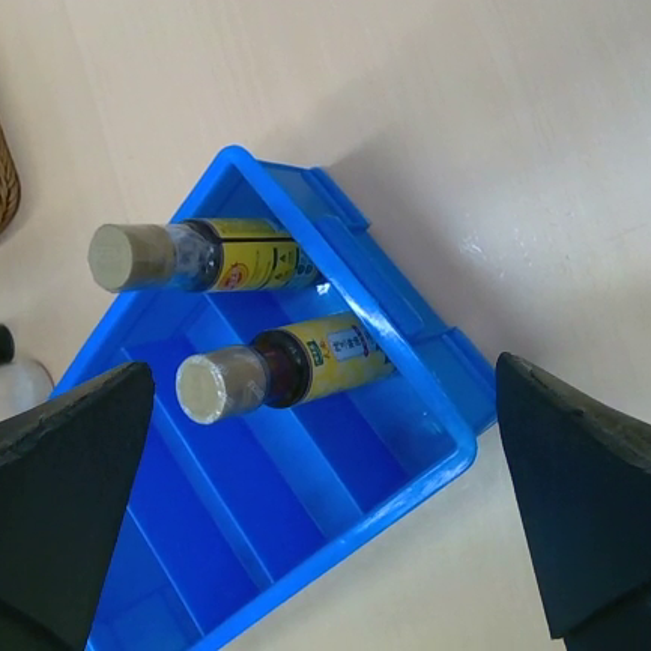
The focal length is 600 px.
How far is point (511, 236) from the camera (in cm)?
31.7
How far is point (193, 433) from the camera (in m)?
0.383
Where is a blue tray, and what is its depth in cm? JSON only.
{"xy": [295, 486], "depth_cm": 40.4}
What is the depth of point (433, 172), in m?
0.336
